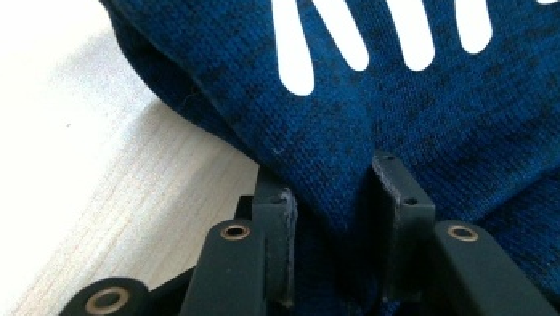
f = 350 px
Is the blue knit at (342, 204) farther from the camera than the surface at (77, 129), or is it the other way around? Comparing how far the blue knit at (342, 204) and the surface at (77, 129) are from the camera, the farther is the surface at (77, 129).
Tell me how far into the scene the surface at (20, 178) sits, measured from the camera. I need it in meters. The surface at (20, 178) sits 0.100 meters from the camera.
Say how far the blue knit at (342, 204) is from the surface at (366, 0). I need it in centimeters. The surface at (366, 0) lies at a distance from the blue knit at (342, 204) of about 5.7 centimeters.
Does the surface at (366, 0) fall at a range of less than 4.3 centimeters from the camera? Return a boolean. false
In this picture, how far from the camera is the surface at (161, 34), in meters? From where the picture was taken, the surface at (161, 34) is about 0.073 meters away.
